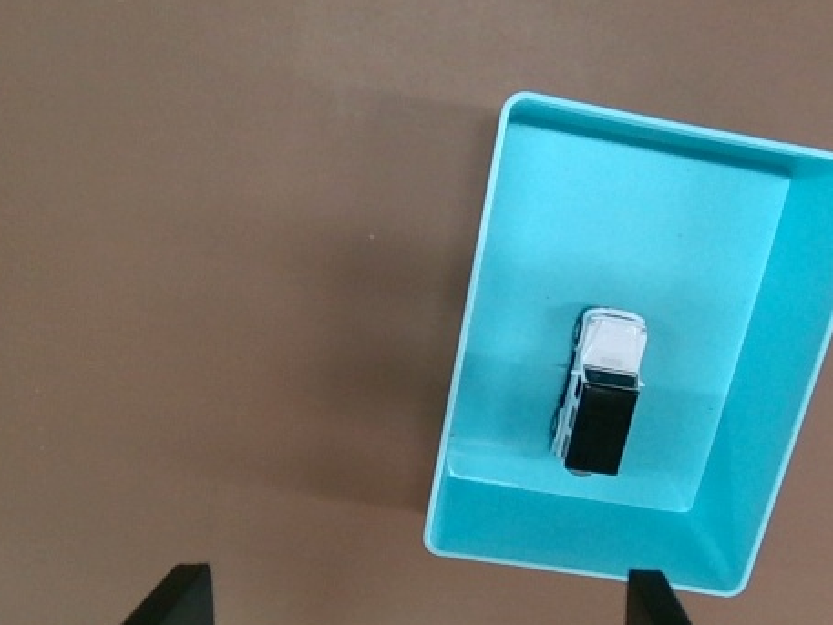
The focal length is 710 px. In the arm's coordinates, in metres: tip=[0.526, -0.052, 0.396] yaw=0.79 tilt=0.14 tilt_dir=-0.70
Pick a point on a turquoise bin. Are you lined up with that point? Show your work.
Turquoise bin: pixel (720, 235)
Where the gripper would land: (447, 279)
Error right in the picture ≈ 0.212 m
Error up in the picture ≈ 0.031 m
Picture right, in the arm's axes = (cos(yaw), sin(yaw)) = (cos(0.79), sin(0.79)) = (0.704, 0.710)
Picture up, in the arm's axes = (-sin(yaw), cos(yaw)) = (-0.710, 0.704)
Move = error right · picture right + error up · picture up = 0.212 · (0.704, 0.710) + 0.031 · (-0.710, 0.704) = (0.127, 0.172) m
New position = tip + move = (0.526, -0.052) + (0.127, 0.172) = (0.653, 0.120) m
Length of the move = √(0.127² + 0.172²) = 0.214 m
Lined up (within 0.02 m)? 0.214 ≥ 0.02, so no
